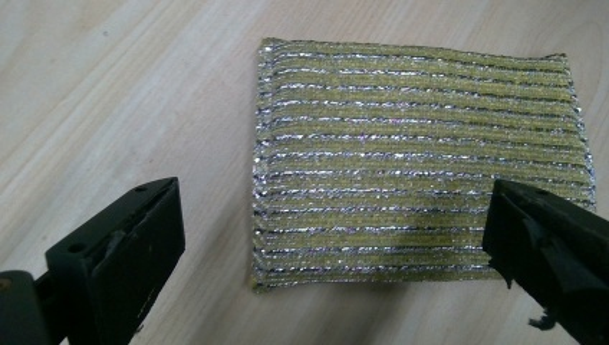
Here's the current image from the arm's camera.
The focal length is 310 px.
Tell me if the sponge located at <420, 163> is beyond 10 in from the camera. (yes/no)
no
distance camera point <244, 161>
roughly 4.7 in
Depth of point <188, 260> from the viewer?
roughly 4.4 in
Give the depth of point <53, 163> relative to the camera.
roughly 4.5 in
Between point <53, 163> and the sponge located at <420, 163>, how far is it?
roughly 5.4 in
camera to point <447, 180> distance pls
roughly 4.7 in
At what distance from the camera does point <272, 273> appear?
roughly 4.3 in
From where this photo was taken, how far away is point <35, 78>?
roughly 4.6 in
